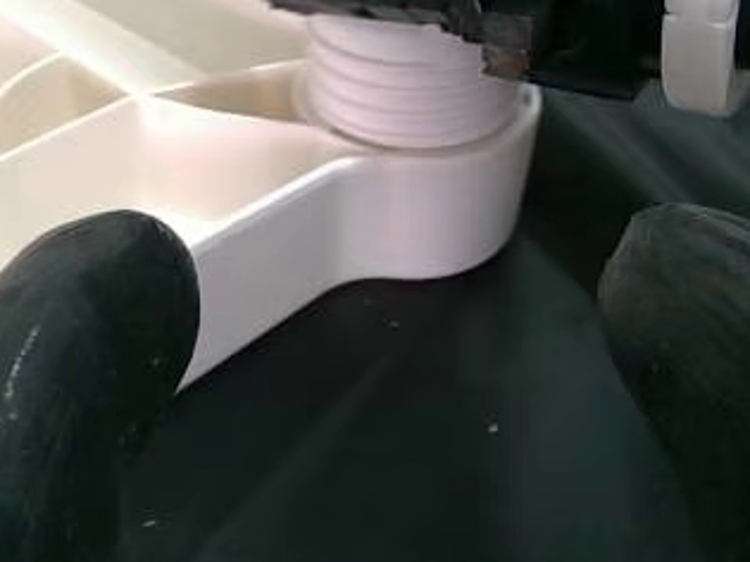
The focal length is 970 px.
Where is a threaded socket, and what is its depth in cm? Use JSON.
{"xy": [415, 96], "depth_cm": 19.3}
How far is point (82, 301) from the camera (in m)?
0.077
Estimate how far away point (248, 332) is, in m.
0.204
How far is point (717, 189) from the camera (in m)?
0.254
